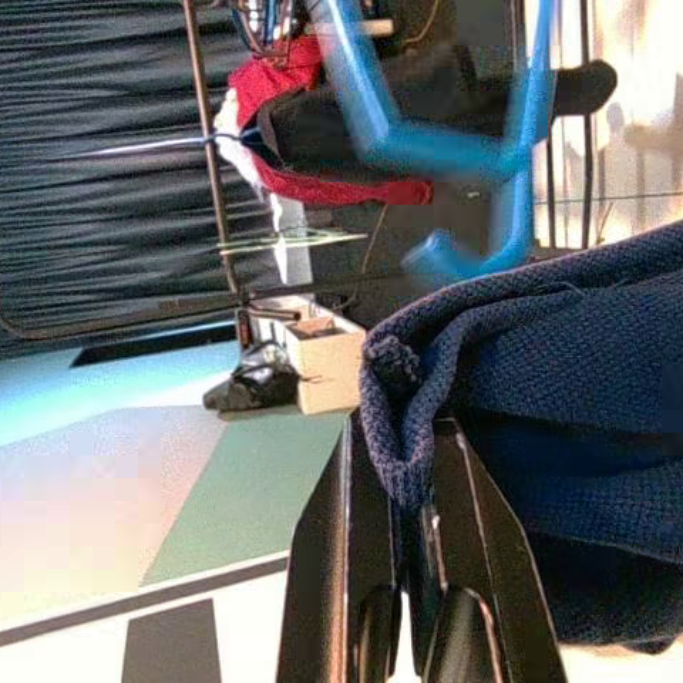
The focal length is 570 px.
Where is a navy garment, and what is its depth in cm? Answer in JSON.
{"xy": [619, 377], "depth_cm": 8.7}
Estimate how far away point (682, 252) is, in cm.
9.9
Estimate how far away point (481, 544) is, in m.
0.068
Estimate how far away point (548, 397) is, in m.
0.087
